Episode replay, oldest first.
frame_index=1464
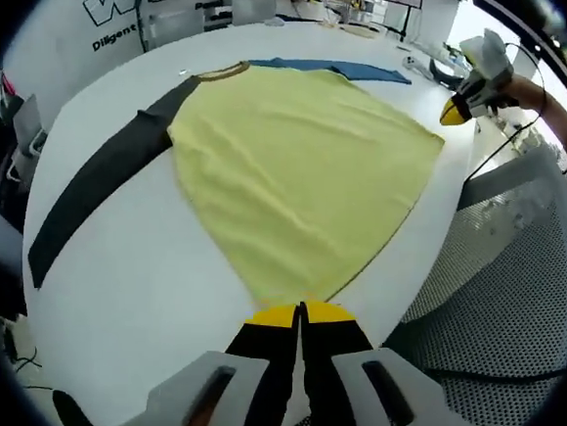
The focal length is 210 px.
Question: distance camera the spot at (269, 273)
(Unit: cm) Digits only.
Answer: 15.5

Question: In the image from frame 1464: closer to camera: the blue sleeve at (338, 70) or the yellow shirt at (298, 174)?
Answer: yellow shirt

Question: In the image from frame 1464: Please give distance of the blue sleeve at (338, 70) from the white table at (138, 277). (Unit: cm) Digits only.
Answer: 46.9

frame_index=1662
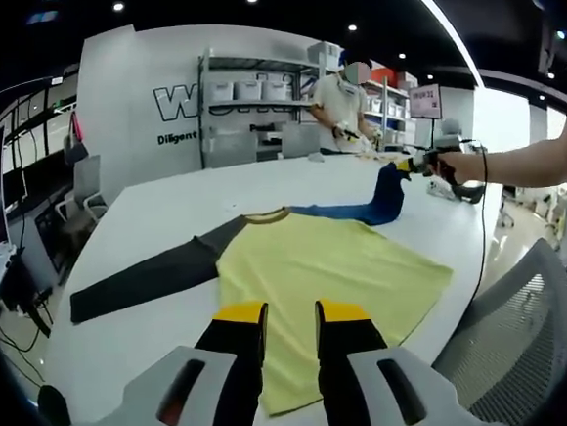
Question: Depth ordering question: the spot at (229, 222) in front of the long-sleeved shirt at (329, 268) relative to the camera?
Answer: no

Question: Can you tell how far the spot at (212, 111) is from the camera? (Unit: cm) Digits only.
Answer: 237.9

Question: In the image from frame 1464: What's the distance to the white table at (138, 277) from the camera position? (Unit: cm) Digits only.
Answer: 14.4

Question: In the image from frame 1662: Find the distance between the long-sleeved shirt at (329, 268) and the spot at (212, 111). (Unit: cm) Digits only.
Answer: 267.9

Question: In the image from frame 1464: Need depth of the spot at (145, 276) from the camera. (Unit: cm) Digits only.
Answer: 14.5

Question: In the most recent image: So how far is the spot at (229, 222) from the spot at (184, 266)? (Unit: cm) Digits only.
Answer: 17.7

